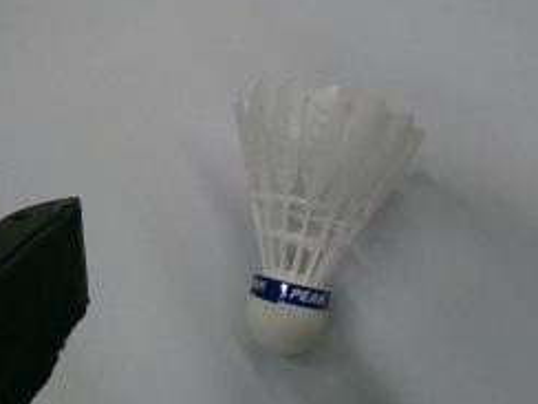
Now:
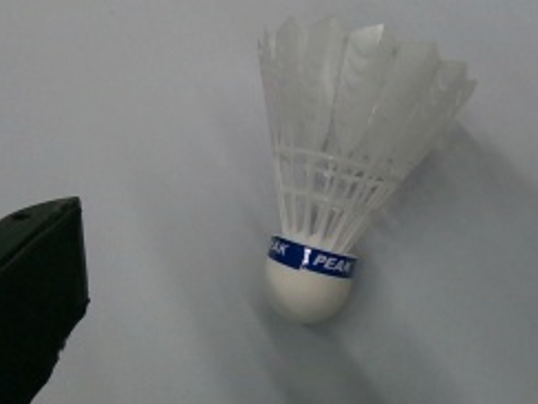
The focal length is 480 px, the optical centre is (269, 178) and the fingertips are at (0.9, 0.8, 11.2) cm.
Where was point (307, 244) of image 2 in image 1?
[284, 279]
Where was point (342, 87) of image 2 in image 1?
[307, 139]
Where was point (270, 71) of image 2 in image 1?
[245, 128]
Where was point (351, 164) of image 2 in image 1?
[320, 206]
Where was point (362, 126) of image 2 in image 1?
[327, 172]
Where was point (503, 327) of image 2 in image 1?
[472, 350]
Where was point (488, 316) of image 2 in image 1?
[456, 341]
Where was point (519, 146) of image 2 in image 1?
[475, 184]
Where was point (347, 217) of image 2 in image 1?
[319, 254]
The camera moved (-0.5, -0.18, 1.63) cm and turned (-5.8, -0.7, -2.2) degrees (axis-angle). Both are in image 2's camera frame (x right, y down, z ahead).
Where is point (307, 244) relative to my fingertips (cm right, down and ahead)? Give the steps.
Match in image 1: (284, 279)
Lens distortion: small
Corrected for the turn = (284, 279) rotated by (5.8, 0.7, 2.2) degrees = (287, 230)
Shift in x = 287 - 307 = -20 px
Pixels from centre = 287 - 269 = 18 px
Depth = (focal length * move right - pixels from centre * move ahead) / shift = (480 * (-0.5) - 18 * 1.63) / (-20) = (-240 - 29.34) / (-20) = -269.34 / (-20) = 13.5 cm
Right of the camera = (x - centre x) * depth / focal length = (307 - 269) * 13.5 / 480 = 1.1 cm
Down from the camera = (y - centre y) * depth / focal length = (244 - 178) * 13.5 / 480 = 1.9 cm
Offset = (right, down, depth) - fingertips = (1.1, 1.9, 13.5) - (0.9, 0.8, 11.2) = (0.2, 1.1, 2.3) cm
Between the fingers? no
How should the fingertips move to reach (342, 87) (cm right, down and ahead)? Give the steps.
Match in image 1: (307, 139)
Lens distortion: small
Corrected for the turn = (307, 139) rotated by (5.8, 0.7, 2.2) degrees = (316, 91)
Shift in x = 316 - 342 = -26 px
Pixels from centre = 316 - 269 = 47 px
Depth = (focal length * move right - pixels from centre * move ahead) / shift = (480 * (-0.5) - 47 * 1.63) / (-26) = (-240 - 76.61) / (-26) = -316.61 / (-26) = 12.2 cm
Right of the camera = (x - centre x) * depth / focal length = (342 - 269) * 12.2 / 480 = 1.9 cm
Down from the camera = (y - centre y) * depth / focal length = (87 - 178) * 12.2 / 480 = -2.3 cm
Offset = (right, down, depth) - fingertips = (1.9, -2.3, 12.2) - (0.9, 0.8, 11.2) = (1.0, -3.1, 1.0) cm
Between the fingers? no
